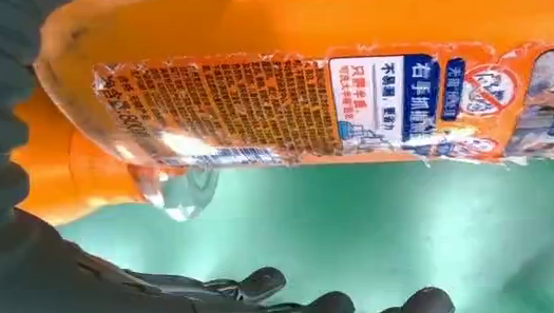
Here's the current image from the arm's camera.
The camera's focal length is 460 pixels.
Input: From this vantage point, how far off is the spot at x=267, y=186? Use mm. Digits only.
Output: 306
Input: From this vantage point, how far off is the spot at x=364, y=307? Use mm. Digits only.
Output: 586
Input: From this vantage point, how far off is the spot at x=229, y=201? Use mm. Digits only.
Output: 339
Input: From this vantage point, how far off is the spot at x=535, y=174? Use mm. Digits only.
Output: 236
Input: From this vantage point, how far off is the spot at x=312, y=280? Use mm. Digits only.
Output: 506
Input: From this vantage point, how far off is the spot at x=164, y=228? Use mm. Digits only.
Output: 412
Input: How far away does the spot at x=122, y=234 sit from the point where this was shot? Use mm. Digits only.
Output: 448
